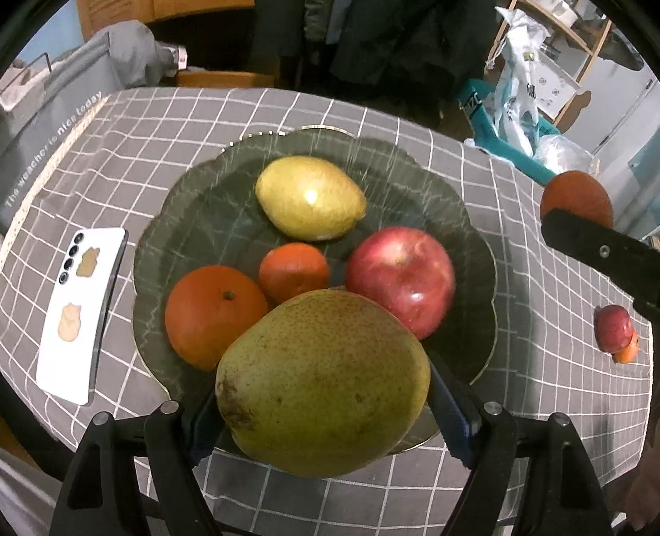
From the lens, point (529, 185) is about 27.3 cm away.
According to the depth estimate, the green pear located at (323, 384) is 6.6 cm from the camera.
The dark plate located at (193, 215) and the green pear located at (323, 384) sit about 17.2 cm from each other.
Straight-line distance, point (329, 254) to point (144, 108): 32.4 cm.
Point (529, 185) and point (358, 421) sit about 36.9 cm from each other.
